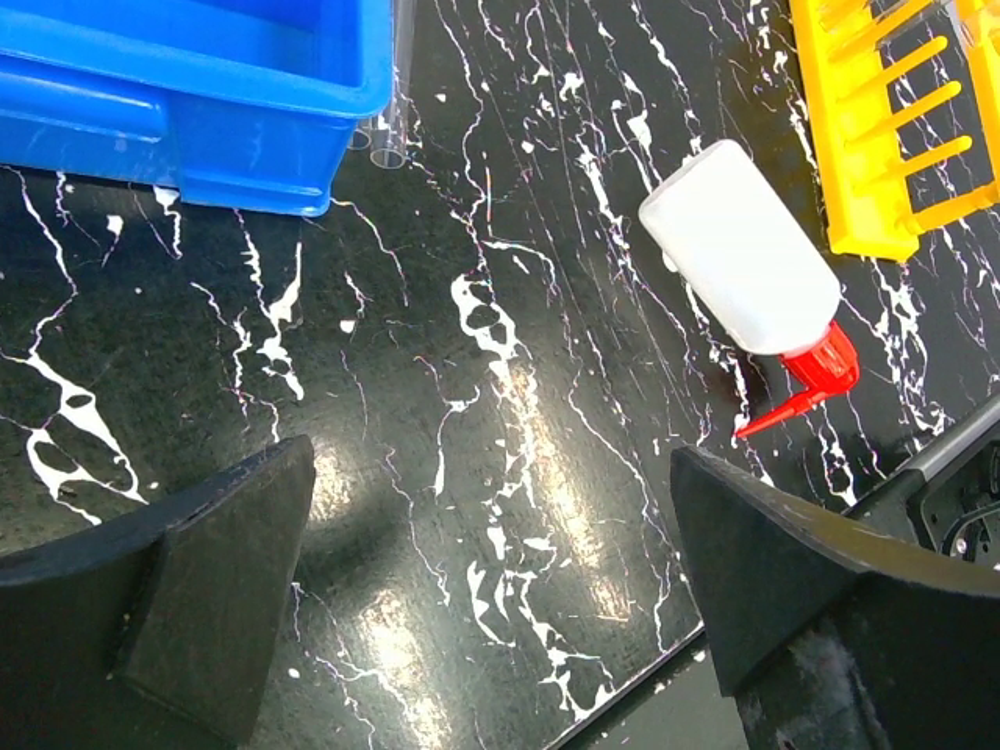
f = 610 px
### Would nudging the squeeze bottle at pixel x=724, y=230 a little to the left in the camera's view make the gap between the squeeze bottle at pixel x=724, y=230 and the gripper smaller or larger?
smaller

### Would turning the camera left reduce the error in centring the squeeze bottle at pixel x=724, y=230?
no

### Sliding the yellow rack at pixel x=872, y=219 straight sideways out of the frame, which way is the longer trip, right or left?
left

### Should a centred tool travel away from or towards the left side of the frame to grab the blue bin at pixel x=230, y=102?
towards

